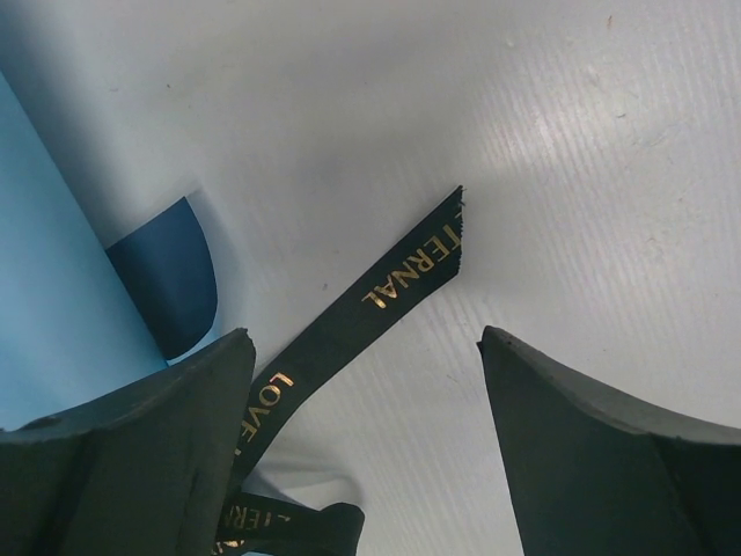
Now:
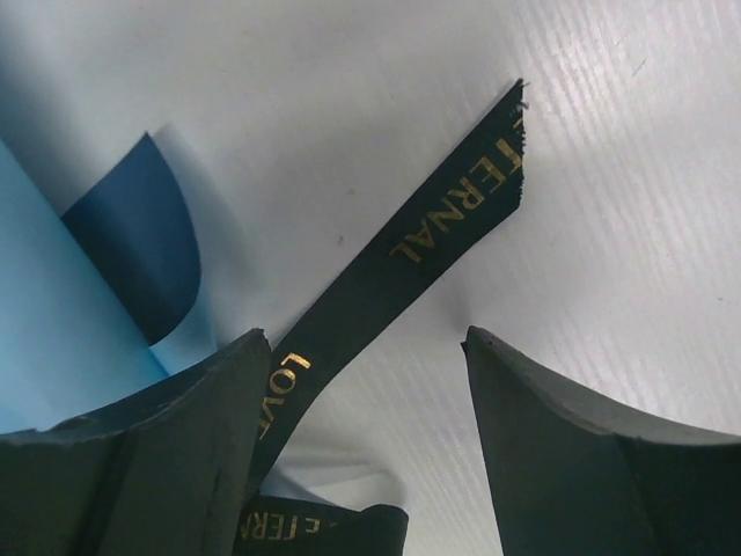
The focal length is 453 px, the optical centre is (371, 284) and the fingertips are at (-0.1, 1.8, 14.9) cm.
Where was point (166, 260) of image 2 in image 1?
[187, 292]
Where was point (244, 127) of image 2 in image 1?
[257, 194]
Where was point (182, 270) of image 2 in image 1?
[200, 302]
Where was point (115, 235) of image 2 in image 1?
[148, 269]
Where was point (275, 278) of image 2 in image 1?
[272, 311]
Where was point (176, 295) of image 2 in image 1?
[191, 320]
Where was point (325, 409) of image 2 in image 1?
[302, 421]
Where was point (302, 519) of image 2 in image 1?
[275, 515]
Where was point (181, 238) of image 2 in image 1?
[201, 276]
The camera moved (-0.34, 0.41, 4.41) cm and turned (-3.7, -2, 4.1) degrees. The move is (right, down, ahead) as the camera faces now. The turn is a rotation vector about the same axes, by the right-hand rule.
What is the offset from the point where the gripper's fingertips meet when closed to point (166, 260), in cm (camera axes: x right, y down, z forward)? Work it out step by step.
In image 1: (187, 292)
Lens distortion: small
Without the rotation = (187, 292) rotated by (3.7, 2, -4.1) degrees = (205, 275)
Parallax in x = 205 - 166 = 39 px
Pixels from centre = 205 - 371 = -166 px
Depth = (focal length * move right - pixels from centre * move ahead) / parallax = (453 * (-0.34) - (-166) * 4.41) / 39 = (-154.02 - (-732.06)) / 39 = 578.04 / 39 = 14.8 cm
Right of the camera = (x - centre x) * depth / focal length = (166 - 371) * 14.8 / 453 = -6.7 cm
Down from the camera = (y - centre y) * depth / focal length = (260 - 284) * 14.8 / 453 = -0.8 cm
Offset = (right, down, depth) - fingertips = (-6.7, -0.8, 14.8) - (-0.1, 1.8, 14.9) = (-6.6, -2.6, -0.1) cm
Would the fingertips close on that exact spot? no
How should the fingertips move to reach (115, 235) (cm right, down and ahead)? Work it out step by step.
In image 1: (148, 269)
Lens distortion: small
Without the rotation = (148, 269) rotated by (3.7, 2, -4.1) degrees = (165, 255)
Parallax in x = 165 - 115 = 50 px
Pixels from centre = 165 - 371 = -206 px
Depth = (focal length * move right - pixels from centre * move ahead) / parallax = (453 * (-0.34) - (-206) * 4.41) / 50 = (-154.02 - (-908.46)) / 50 = 754.44 / 50 = 15.1 cm
Right of the camera = (x - centre x) * depth / focal length = (115 - 371) * 15.1 / 453 = -8.5 cm
Down from the camera = (y - centre y) * depth / focal length = (235 - 284) * 15.1 / 453 = -1.6 cm
Offset = (right, down, depth) - fingertips = (-8.5, -1.6, 15.1) - (-0.1, 1.8, 14.9) = (-8.4, -3.4, 0.2) cm
Would the fingertips close on that exact spot? no
